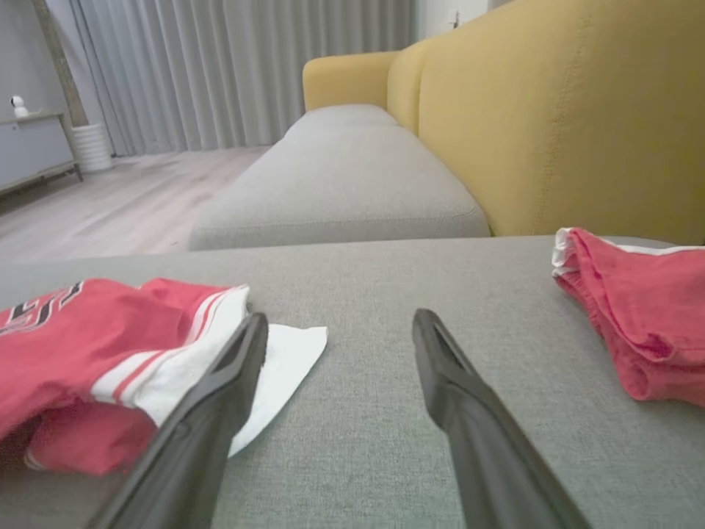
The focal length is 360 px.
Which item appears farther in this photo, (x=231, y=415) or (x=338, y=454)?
(x=338, y=454)

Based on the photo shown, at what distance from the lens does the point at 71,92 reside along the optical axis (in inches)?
113.75

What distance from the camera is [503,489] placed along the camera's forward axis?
0.190 ft

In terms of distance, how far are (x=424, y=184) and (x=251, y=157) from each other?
267.8 centimetres

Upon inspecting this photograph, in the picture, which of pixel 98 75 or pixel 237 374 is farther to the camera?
pixel 98 75

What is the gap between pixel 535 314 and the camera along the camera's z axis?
28.0cm

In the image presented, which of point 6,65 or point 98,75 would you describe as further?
point 98,75

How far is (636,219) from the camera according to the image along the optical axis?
0.563m

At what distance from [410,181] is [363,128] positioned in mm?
744

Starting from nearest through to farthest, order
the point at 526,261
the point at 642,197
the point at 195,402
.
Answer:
1. the point at 195,402
2. the point at 526,261
3. the point at 642,197

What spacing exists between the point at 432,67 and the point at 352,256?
112.2cm

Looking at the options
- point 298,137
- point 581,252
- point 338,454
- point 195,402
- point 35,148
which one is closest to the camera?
point 195,402

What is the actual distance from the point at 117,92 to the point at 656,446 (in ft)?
14.389

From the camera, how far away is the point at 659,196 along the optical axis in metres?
0.547

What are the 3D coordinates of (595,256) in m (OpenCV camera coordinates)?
(0.165, -0.005, 0.253)

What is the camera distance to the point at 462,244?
1.366ft

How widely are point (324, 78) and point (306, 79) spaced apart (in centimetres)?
13.8

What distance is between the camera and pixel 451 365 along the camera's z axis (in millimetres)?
84

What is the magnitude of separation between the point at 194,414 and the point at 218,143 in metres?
4.025

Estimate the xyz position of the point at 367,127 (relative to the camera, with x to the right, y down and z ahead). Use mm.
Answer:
(54, -517, 1418)

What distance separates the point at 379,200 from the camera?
0.659m

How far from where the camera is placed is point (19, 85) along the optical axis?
100.96 inches

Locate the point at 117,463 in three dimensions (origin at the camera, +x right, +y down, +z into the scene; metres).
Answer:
(-0.107, 0.091, 0.151)
